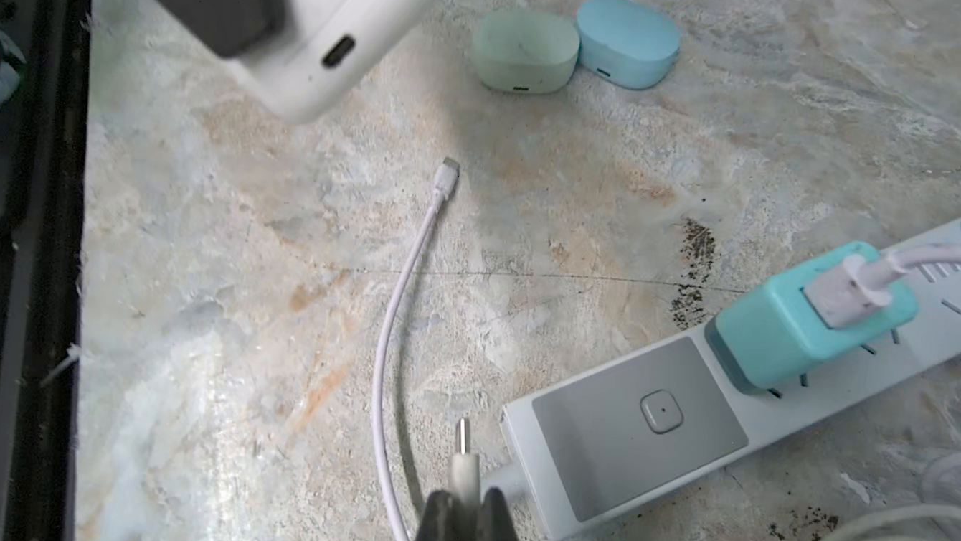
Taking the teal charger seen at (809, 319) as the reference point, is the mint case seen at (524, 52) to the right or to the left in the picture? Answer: Left
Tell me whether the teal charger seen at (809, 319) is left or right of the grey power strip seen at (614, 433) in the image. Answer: Right
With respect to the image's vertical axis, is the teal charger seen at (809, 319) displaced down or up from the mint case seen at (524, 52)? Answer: Down
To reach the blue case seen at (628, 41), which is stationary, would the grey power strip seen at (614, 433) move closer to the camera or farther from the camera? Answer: Farther
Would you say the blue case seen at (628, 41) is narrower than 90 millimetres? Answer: Yes
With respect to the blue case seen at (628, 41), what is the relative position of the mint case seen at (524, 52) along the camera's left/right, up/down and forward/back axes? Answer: Left: 58 millimetres, down: 7 millimetres, back: 5 millimetres
